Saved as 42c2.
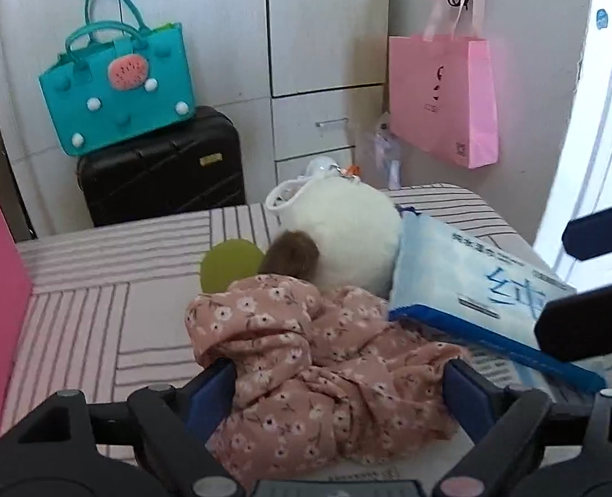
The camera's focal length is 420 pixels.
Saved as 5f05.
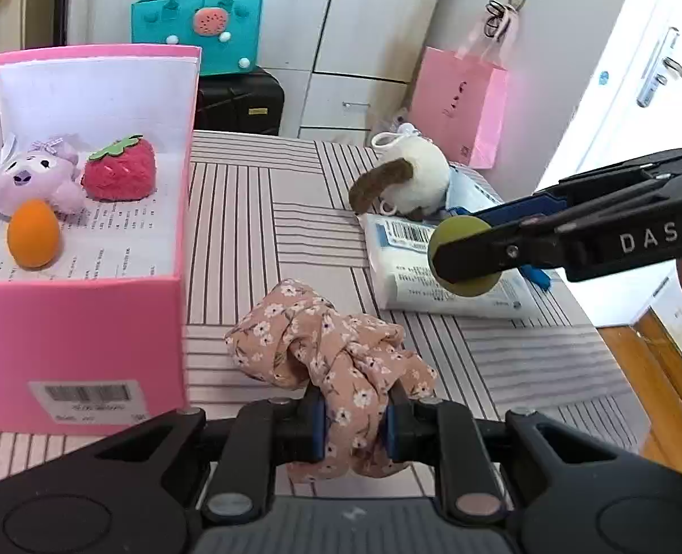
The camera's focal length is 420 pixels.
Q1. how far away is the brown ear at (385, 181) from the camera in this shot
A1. Approx. 339 millimeters

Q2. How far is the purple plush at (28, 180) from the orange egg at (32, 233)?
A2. Approx. 59 millimeters

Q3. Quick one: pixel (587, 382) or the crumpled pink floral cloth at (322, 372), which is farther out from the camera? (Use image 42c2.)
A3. Pixel (587, 382)

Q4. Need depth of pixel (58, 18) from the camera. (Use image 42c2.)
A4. Approx. 717 millimeters

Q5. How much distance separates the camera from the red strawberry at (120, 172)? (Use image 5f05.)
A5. Approx. 287 millimeters

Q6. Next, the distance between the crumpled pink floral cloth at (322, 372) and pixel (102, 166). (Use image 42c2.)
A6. Approx. 767 millimeters

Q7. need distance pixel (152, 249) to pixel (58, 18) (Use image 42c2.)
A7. Approx. 812 millimeters

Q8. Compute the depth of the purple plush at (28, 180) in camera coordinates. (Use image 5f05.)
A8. Approx. 244 millimeters

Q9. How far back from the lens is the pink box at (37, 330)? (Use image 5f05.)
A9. Approx. 115 millimeters

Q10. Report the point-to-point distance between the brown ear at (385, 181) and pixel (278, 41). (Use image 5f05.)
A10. Approx. 925 millimeters

